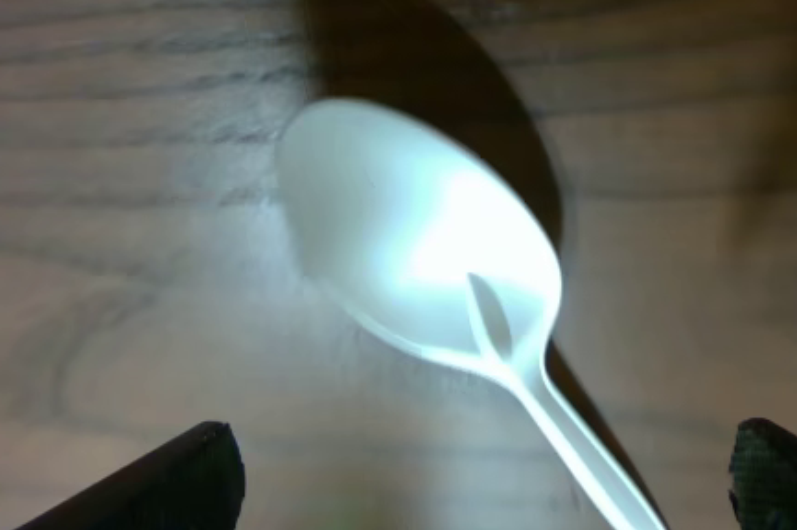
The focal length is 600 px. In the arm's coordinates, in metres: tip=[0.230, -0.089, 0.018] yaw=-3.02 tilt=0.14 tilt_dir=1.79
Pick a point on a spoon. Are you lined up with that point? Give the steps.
Spoon: pixel (426, 251)
Spot straight below the gripper: (473, 369)
Offset right in the image ≈ -0.008 m
Offset up in the image ≈ 0.025 m
Image right, in the arm's axes = (cos(yaw), sin(yaw)) = (cos(-3.02), sin(-3.02)) = (-0.993, -0.121)
Image up, in the arm's axes = (-sin(yaw), cos(yaw)) = (0.121, -0.993)
Move = offset right × image right + offset up × image up = -0.008 × (-0.993, -0.121) + 0.025 × (0.121, -0.993) = (0.011, -0.024) m
New position = tip + move = (0.230, -0.089) + (0.011, -0.024) = (0.241, -0.113) m
Distance to move = √(0.011² + (-0.024)²) = 0.026 m
Lined up (within 0.02 m)? 0.026 ≥ 0.02, so no
